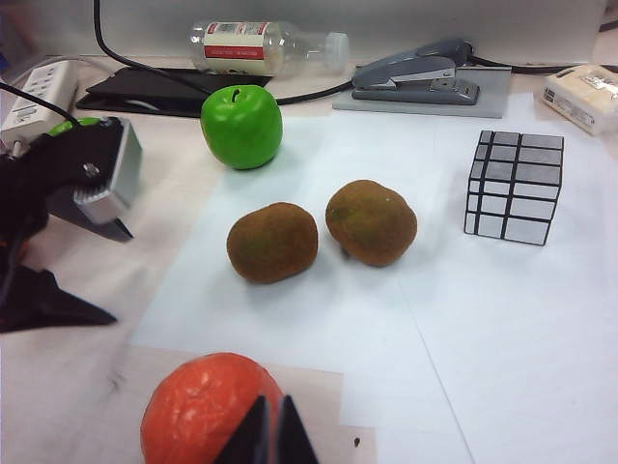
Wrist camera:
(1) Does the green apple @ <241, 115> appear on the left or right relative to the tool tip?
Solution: Left
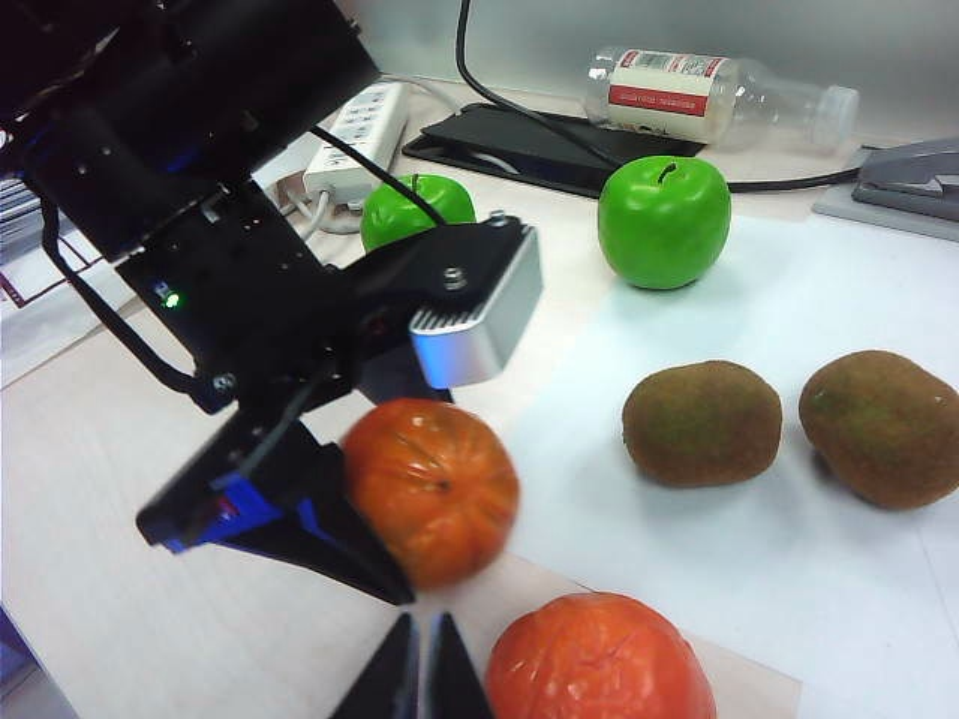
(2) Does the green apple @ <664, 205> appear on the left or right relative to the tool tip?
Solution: Right
